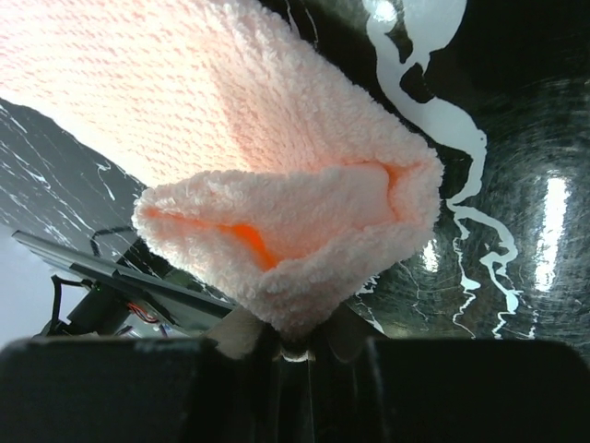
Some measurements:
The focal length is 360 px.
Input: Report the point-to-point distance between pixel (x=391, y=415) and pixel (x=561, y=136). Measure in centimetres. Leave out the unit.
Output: 7.9
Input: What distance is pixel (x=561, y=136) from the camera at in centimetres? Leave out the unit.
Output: 8.1
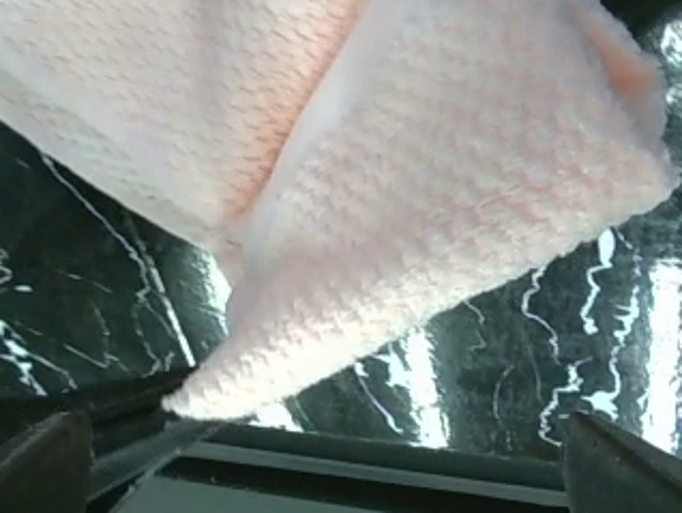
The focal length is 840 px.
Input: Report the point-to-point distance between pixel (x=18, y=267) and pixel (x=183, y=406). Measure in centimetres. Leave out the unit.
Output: 13.1
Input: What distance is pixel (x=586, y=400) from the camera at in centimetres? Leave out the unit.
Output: 25.5
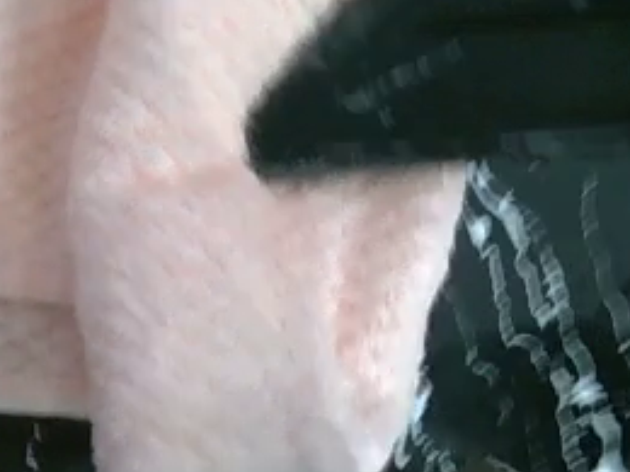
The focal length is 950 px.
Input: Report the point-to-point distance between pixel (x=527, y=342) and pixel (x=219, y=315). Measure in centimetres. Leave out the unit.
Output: 15.2
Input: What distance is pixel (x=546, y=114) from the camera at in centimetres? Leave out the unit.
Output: 16.0
